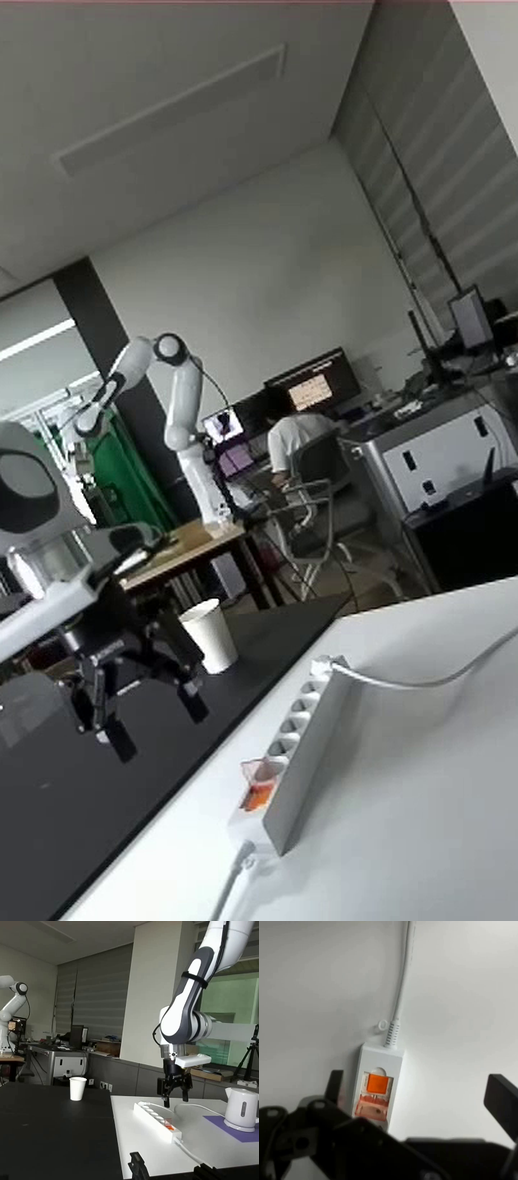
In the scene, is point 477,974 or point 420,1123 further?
point 420,1123

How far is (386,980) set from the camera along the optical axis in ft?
0.972

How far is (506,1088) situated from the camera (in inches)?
5.66

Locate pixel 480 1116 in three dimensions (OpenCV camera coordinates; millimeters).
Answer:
(110, 80, 327)

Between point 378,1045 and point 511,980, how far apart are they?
0.157 m

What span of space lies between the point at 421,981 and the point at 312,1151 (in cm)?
22.9

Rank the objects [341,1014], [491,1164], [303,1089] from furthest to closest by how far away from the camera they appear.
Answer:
[303,1089] > [341,1014] > [491,1164]

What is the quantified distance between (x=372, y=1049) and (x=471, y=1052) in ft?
0.377

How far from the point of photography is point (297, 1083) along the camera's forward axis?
331 mm

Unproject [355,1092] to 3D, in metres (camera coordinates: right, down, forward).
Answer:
(-0.037, 0.047, 0.293)

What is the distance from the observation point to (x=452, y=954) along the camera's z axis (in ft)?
0.943

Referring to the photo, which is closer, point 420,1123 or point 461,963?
point 461,963

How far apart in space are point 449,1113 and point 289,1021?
0.225m

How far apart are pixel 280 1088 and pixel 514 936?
32.0cm

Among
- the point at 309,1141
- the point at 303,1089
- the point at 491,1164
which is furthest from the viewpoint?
the point at 303,1089

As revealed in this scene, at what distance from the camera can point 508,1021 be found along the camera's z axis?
11.82 inches

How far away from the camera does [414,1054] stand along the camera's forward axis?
0.314 meters

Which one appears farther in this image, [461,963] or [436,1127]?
[436,1127]

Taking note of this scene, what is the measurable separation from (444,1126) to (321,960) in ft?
0.809

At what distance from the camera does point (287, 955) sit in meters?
0.296

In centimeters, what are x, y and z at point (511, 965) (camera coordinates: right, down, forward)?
(12.7, -8.8, 28.8)

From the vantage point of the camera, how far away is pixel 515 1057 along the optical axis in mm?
309

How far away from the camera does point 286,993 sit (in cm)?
30.6
